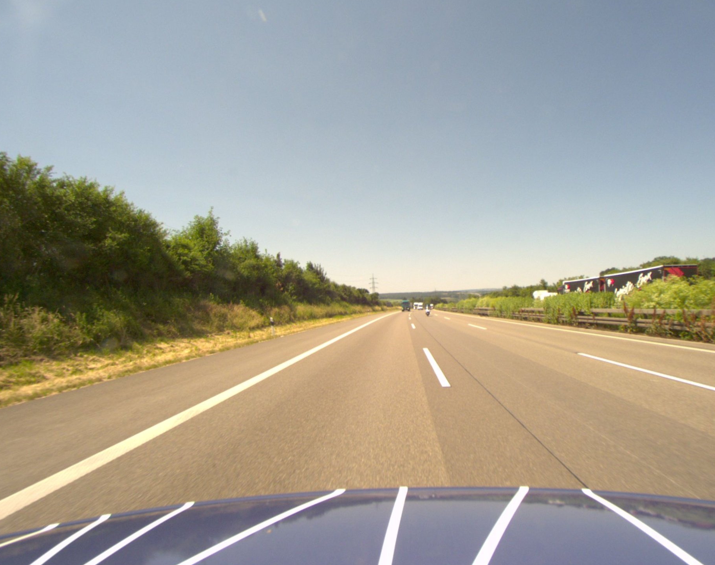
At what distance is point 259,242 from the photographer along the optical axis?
35.5m

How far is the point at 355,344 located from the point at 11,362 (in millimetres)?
10326

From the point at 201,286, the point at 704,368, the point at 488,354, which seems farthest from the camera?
the point at 201,286

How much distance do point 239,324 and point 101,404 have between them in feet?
55.2

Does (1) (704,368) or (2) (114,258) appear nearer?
(1) (704,368)

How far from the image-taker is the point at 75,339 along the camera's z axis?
12401 millimetres

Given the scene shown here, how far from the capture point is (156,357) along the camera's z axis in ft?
44.9

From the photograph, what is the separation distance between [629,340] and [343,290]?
67.7m

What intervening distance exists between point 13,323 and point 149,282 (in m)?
10.4

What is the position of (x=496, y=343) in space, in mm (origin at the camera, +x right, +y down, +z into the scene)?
(5783, 2507, 13879)

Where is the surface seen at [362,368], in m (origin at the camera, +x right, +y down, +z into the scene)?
(0.18, 2.33, 9.47)

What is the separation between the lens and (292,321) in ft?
109

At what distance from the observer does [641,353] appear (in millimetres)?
10020

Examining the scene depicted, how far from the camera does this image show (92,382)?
29.8 feet

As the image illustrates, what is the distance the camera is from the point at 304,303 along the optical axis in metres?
45.1

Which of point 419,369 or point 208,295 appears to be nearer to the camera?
point 419,369

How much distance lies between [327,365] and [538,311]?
72.7ft

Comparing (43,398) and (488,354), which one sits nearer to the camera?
(43,398)

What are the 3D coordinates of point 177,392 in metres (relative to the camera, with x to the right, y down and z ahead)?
(-3.64, 2.31, 7.78)

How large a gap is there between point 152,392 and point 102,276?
13.5 meters

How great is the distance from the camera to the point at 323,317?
1754 inches

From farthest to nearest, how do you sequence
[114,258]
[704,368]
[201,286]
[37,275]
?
[201,286] → [114,258] → [37,275] → [704,368]

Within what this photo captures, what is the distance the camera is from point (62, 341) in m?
12.0
